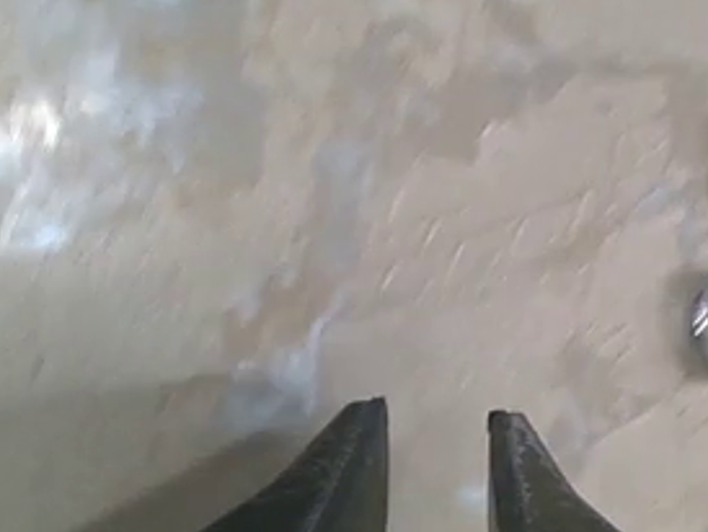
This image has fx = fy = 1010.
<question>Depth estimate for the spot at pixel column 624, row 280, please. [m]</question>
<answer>0.210</answer>
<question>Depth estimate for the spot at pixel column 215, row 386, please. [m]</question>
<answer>0.158</answer>
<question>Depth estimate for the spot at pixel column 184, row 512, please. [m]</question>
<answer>0.153</answer>
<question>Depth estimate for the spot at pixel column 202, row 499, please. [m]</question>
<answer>0.155</answer>
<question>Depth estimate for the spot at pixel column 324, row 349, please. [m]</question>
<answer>0.169</answer>
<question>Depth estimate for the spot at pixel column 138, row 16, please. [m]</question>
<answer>0.157</answer>
